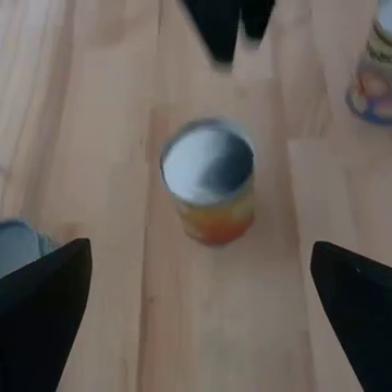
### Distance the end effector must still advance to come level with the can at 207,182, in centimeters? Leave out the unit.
13.3

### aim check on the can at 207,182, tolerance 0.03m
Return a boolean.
True

